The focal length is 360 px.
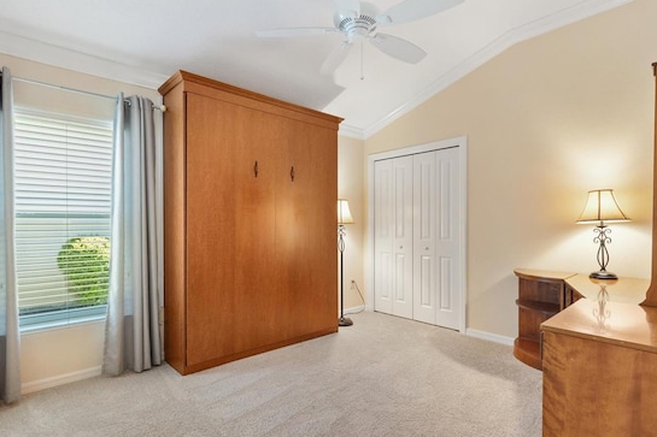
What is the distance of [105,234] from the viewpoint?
2880mm

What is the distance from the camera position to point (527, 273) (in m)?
3.23

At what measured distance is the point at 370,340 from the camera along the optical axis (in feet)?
12.2

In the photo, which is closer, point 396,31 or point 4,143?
point 4,143

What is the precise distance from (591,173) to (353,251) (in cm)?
271

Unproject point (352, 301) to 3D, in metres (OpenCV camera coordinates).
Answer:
(0.32, 1.14, 4.86)

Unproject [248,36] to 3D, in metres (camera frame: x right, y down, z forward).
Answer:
(-0.65, -1.48, 2.97)

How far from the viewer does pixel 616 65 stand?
308 centimetres

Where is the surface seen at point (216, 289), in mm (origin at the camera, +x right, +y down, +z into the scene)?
(-949, 604, 2978)

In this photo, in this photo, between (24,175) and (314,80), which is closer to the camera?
(24,175)

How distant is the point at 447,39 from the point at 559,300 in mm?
2589

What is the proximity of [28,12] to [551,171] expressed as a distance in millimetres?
4277

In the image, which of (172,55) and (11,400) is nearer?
(11,400)

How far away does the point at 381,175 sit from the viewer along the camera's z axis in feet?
15.9

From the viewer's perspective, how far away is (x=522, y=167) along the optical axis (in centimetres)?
359

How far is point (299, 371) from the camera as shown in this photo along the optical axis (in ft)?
9.46

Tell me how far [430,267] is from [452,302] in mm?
464

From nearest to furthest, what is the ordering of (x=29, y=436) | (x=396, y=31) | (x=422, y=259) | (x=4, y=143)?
(x=29, y=436), (x=4, y=143), (x=396, y=31), (x=422, y=259)

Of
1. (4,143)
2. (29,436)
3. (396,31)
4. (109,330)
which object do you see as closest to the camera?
(29,436)

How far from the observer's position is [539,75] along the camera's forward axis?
349 centimetres

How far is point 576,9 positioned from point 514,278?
96.9 inches

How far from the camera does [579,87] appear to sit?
3268mm

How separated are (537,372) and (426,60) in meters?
3.06
